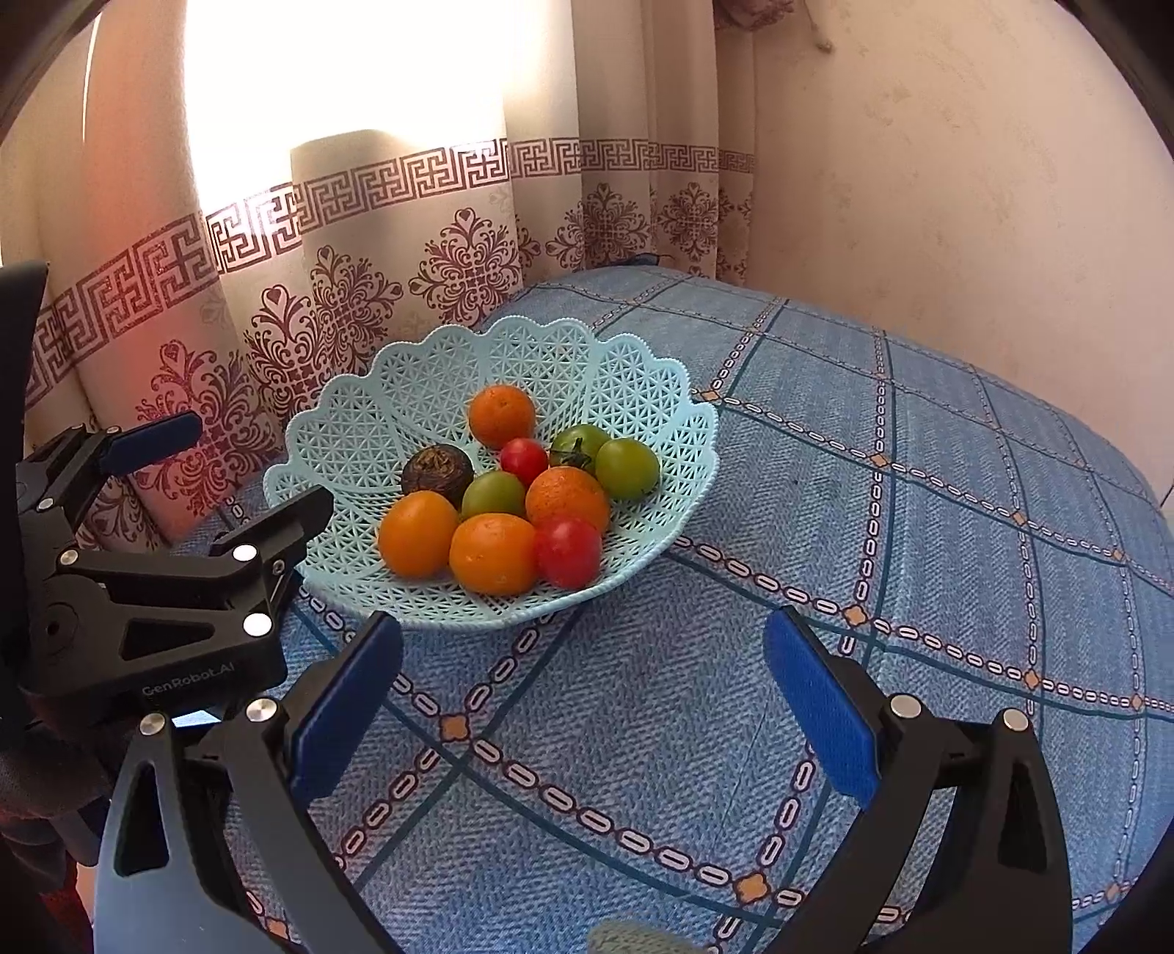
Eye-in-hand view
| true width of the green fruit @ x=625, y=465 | 0.029 metres |
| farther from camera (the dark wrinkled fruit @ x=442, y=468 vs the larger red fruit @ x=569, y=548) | The dark wrinkled fruit |
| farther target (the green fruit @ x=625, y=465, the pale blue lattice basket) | The pale blue lattice basket |
